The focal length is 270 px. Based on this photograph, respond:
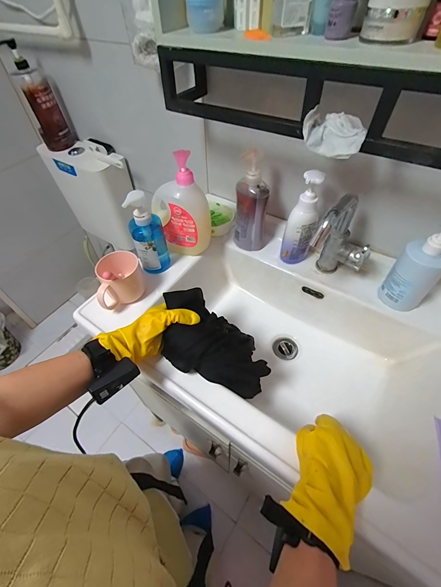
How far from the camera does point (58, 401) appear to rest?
375 millimetres

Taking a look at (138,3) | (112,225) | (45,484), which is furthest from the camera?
(112,225)

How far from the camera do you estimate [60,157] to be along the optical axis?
0.999 metres

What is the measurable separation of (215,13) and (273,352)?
2.198ft

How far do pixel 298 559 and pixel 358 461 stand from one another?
6.33 inches

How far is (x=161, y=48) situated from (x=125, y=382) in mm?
581

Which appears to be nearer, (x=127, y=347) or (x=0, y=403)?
(x=0, y=403)

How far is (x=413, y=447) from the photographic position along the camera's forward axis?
455 mm

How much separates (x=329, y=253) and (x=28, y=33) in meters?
1.080

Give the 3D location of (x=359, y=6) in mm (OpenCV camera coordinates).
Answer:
(183, -383, 365)

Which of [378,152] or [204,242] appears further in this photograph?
[204,242]

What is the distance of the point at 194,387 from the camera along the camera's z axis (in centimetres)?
48.1

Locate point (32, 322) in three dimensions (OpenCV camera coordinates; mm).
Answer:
(-1159, 174, 1650)

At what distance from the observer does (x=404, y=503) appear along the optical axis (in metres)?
0.390

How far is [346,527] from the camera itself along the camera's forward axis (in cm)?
30.8

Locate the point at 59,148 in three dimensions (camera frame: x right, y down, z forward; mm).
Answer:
(-614, -555, 1016)

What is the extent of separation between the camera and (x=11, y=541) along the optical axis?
18.0 cm

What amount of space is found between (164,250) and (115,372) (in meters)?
0.336

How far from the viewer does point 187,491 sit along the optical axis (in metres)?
1.080

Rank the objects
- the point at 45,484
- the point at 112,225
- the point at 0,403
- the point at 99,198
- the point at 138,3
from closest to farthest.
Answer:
the point at 45,484, the point at 0,403, the point at 138,3, the point at 99,198, the point at 112,225

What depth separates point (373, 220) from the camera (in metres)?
0.598

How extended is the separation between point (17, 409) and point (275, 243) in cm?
61.5
